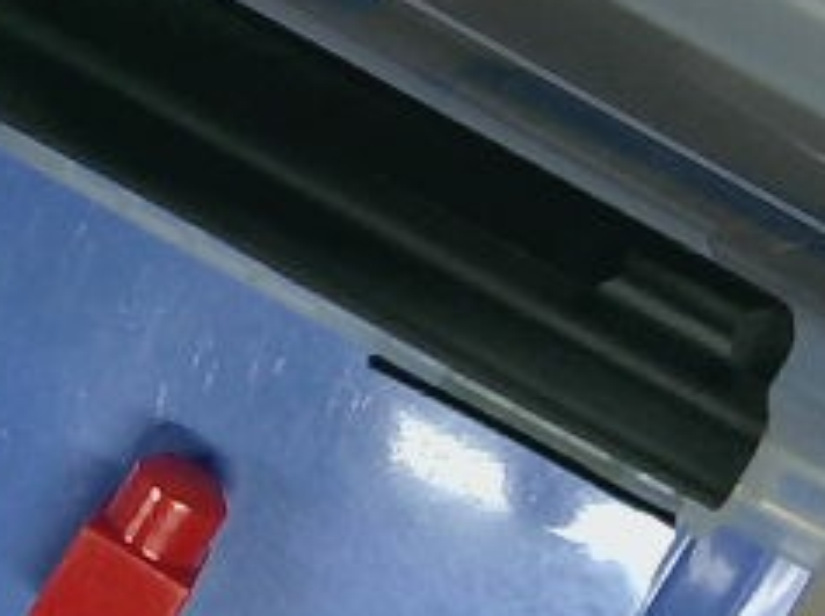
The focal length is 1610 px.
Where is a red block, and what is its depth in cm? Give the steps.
Position in the image: (113, 596)
Opposite edges: (79, 538), (185, 605)
Apparent size = √((185 − 79)² + (605 − 538)²) = 125 px
True size ≈ 3.1 cm
Depth = focal length × true size / apparent size = 1610 × 3.1 / 125 = 39.9 cm
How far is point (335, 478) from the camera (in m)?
0.419
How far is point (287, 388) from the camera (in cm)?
41.6
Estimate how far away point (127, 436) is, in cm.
42.0
